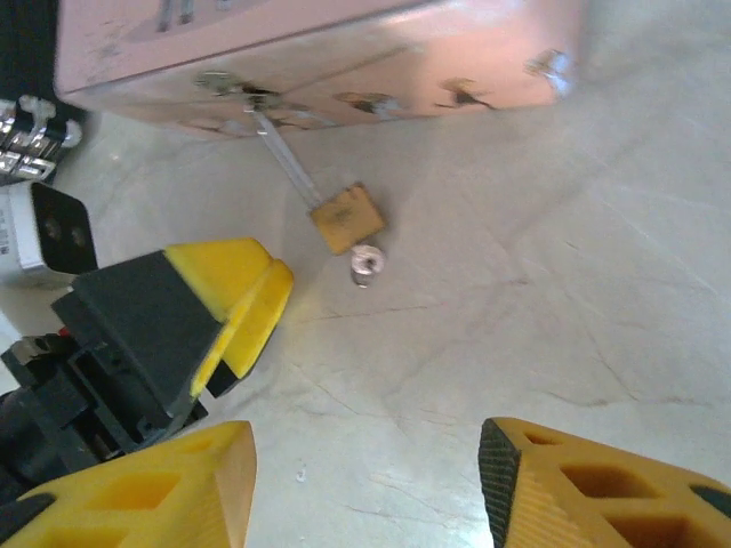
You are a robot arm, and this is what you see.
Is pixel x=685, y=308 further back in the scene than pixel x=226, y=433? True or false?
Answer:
True.
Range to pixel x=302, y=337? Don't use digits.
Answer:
Twenty-five centimetres.
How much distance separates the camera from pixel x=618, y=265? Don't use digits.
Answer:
Seventeen centimetres.
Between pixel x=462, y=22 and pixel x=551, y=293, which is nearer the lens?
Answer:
Pixel x=462, y=22.
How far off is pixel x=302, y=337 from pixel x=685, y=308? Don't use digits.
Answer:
Eighteen centimetres.
